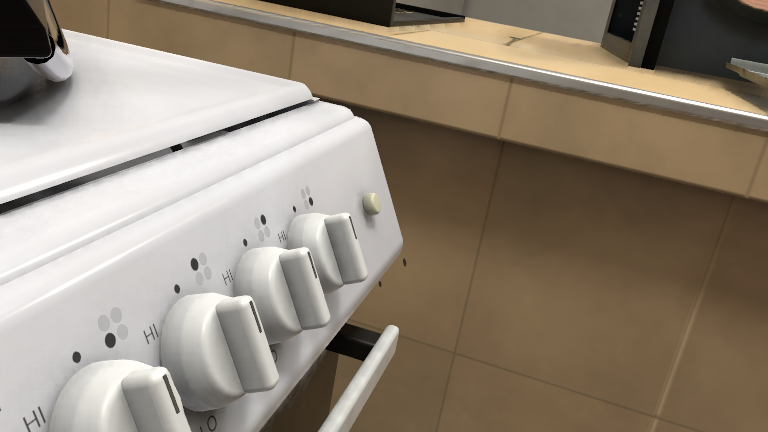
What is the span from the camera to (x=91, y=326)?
21.6 cm

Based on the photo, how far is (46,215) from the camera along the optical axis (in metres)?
0.236

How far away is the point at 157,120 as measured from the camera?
0.342 meters

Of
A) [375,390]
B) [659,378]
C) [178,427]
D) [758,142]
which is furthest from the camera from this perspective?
[375,390]

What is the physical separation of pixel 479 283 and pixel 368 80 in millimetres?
226

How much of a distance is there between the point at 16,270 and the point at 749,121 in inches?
20.21

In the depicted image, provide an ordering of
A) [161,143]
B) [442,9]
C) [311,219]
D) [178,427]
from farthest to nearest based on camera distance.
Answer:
1. [442,9]
2. [311,219]
3. [161,143]
4. [178,427]

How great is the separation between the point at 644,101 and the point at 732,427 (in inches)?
12.78

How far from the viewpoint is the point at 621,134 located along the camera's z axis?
0.568 m

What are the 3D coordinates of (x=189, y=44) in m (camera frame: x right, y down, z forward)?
(-0.186, -0.164, 0.670)

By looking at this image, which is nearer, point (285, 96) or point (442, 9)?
point (285, 96)

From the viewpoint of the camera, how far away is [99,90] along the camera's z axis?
14.92 inches

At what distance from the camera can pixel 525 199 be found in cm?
65.3

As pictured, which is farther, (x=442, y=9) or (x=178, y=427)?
(x=442, y=9)

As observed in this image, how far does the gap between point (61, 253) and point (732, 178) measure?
0.501 metres

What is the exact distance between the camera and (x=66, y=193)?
10.14 inches

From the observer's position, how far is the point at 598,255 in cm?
64.6

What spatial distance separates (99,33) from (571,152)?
47.2 cm

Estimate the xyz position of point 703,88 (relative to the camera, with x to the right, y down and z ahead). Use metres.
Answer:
(0.299, -0.119, 0.657)

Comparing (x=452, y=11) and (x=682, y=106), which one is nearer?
(x=682, y=106)

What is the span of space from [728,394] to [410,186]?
0.351m

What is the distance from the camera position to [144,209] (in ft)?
0.863

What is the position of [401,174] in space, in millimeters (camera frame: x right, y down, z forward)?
(17, -41, 686)
